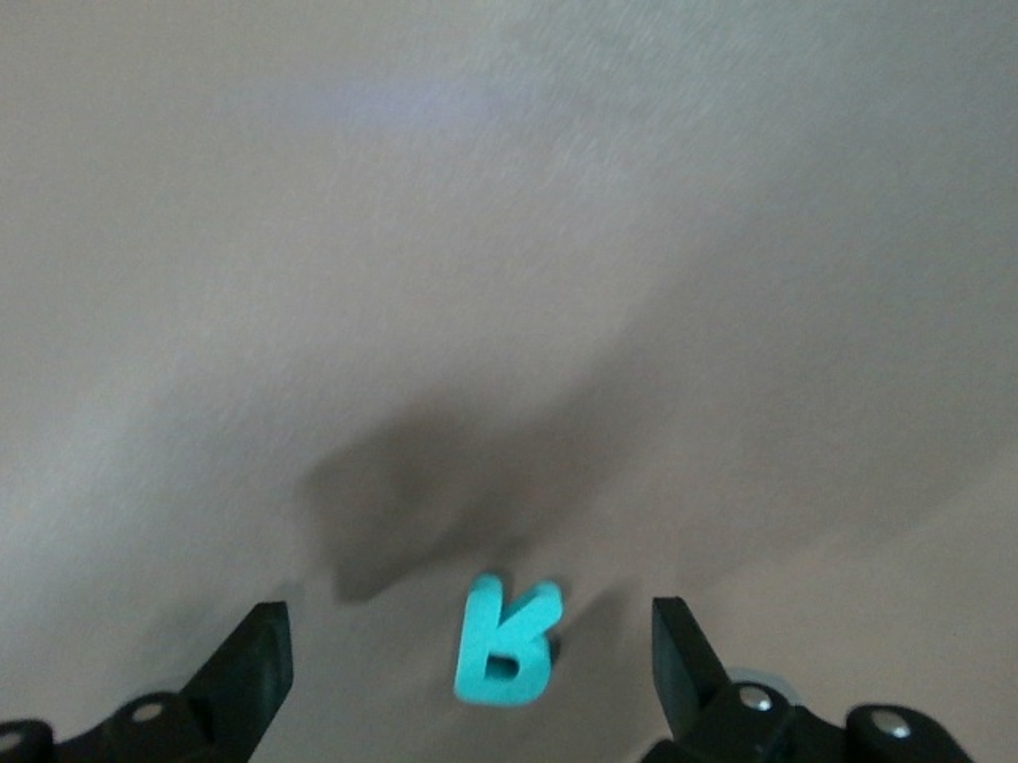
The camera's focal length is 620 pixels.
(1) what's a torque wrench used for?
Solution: it's used to tighten a bolt or nut to a specific torque so it isn't too loose or too tight.
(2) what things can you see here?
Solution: a teal letter-like piece, two black gripper fingers with metal screws or bolts, and a plain grey-beige surface.
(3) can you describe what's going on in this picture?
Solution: a small teal piece shaped like a letter sits on a plain greyish surface, between two black gripper fingers at the bottom of the frame. soft shadows fall across the surface, and the rest of it looks empty.
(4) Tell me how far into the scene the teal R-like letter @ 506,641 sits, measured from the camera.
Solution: It's roughly 16.3 cm from the lens.
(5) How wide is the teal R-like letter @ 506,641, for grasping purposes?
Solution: Approximately 2.4 cm.
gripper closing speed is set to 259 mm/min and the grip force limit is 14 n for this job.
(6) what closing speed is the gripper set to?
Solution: the gripper closing speed is set to 259 mm/min.
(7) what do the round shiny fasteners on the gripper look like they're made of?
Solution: metal, by the look of it
